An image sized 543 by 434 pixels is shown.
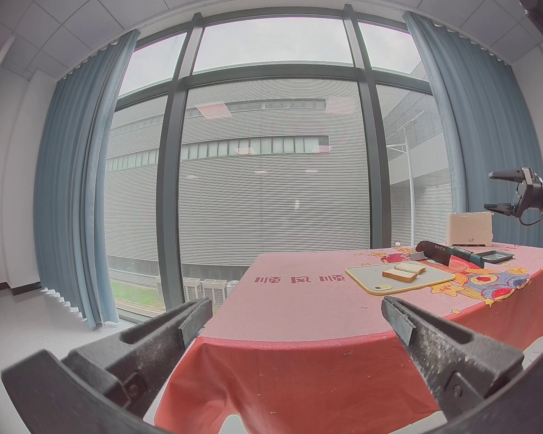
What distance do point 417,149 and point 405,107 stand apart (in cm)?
34.6

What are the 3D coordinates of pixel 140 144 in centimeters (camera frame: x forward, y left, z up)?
(122.4, 103.3, 54.8)

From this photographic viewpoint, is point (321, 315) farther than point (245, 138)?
No

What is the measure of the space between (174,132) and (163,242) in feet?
2.485

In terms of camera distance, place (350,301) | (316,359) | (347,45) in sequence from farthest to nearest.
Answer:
(347,45) > (350,301) > (316,359)

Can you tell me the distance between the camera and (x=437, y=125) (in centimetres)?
99.8

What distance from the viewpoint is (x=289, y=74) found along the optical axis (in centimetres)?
110.5

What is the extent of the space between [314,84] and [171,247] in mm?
1533

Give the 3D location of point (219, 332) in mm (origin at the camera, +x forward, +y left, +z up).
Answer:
(241, 79, -168)

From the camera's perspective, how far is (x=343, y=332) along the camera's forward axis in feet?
0.731

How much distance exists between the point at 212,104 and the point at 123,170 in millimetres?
877

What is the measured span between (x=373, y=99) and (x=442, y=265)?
3.631 ft

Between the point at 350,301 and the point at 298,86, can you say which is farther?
the point at 298,86

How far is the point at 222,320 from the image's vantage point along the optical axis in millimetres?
278

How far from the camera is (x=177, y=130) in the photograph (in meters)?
1.188

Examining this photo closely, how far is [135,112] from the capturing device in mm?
1222

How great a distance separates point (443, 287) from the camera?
28.7 cm

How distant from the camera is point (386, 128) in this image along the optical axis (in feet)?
3.507

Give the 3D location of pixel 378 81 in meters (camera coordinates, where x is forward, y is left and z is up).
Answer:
(1.033, -0.782, 1.024)

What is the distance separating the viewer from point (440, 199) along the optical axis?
1029mm

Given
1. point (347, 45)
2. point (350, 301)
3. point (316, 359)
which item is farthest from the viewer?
point (347, 45)

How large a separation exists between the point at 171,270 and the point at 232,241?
1.572 ft

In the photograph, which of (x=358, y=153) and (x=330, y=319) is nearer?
(x=330, y=319)
